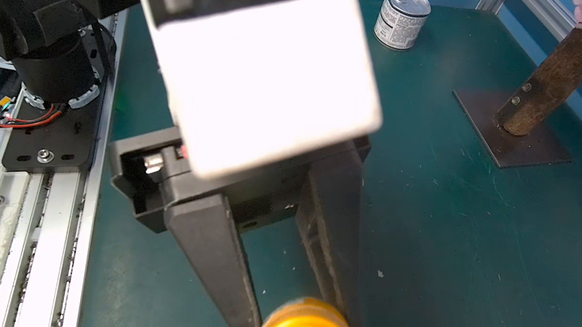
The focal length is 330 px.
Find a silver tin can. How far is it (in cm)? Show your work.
Pixel: (405, 7)
Edges: (380, 10), (421, 26)
Apparent span = sqrt((421 - 380)^2 + (26 - 10)^2) = 44 px
True span ≈ 7.1 cm
Depth = focal length * true span / apparent span = 330 * 7.1 / 44 = 53.2 cm
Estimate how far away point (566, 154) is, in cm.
50.6
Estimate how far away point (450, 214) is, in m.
0.40
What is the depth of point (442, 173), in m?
0.43
